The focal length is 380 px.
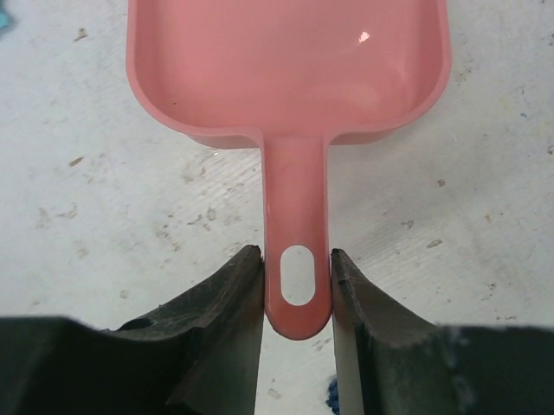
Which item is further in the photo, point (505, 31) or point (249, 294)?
point (505, 31)

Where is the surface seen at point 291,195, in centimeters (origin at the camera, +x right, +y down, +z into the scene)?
(0.6, -0.4, 14.5)

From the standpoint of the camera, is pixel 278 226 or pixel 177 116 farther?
pixel 177 116

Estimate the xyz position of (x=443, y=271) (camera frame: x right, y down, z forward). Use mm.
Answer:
(123, 48, 267)

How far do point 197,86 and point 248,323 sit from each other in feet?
0.393

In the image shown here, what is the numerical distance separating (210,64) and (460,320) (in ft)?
0.795

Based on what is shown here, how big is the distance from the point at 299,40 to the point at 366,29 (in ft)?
0.105

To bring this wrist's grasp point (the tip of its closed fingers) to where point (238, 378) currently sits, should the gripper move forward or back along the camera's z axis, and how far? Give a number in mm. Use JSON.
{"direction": "back", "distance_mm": 60}

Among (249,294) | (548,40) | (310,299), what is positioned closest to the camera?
(249,294)

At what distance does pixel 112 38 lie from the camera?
0.925 feet

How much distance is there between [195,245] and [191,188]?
4.4 cm

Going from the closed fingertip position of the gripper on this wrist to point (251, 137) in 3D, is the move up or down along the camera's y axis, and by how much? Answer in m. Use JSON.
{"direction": "up", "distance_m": 0.047}

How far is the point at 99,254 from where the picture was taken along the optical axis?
308 mm

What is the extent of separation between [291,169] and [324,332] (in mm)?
182

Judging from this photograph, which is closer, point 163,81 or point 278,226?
point 278,226

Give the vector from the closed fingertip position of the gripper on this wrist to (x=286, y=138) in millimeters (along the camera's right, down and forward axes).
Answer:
(-4, -46, 3)

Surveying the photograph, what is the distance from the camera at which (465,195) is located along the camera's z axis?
0.257 metres

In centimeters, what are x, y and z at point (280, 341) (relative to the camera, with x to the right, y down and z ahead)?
(0.3, 10.6, 29.5)

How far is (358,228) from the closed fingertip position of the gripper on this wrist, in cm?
13.4

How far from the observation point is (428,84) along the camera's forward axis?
159mm

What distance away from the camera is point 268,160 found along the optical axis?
0.487 feet

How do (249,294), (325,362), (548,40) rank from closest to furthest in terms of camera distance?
(249,294) < (548,40) < (325,362)

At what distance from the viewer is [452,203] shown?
259mm

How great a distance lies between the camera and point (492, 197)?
0.254m

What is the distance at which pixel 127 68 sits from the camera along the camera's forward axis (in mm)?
158

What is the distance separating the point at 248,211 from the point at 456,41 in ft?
0.618

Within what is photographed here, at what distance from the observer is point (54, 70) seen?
29.3cm
